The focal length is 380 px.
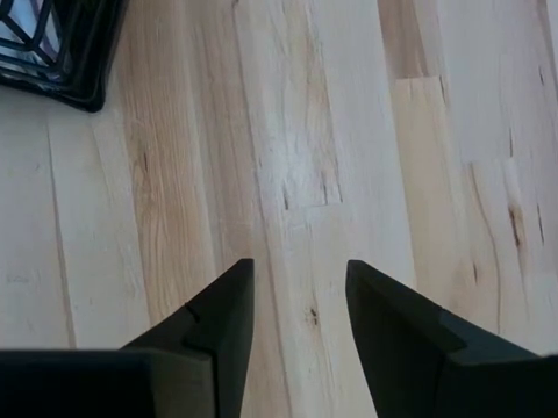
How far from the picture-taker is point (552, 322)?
273mm

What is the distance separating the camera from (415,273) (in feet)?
0.839

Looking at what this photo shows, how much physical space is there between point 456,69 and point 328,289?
6.98 inches

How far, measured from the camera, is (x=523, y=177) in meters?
0.273

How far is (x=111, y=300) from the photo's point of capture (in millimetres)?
221

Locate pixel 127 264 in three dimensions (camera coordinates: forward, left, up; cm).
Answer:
(22.3, 9.2, -3.3)

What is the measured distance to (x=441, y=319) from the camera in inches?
2.72

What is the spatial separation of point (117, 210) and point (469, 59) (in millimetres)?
258

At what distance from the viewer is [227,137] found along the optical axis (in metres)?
0.237

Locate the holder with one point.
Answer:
[34,48]

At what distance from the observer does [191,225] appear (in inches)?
9.09

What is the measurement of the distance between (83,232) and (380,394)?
197 mm

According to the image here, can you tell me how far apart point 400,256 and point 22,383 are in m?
0.244

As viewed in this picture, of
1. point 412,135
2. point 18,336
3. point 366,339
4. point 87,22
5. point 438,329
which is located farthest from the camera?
point 412,135

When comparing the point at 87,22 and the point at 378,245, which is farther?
the point at 378,245

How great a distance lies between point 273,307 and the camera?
238 mm

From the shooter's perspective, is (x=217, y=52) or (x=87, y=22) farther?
(x=217, y=52)

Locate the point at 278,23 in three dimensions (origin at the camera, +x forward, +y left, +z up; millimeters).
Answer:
(246, 1, 121)
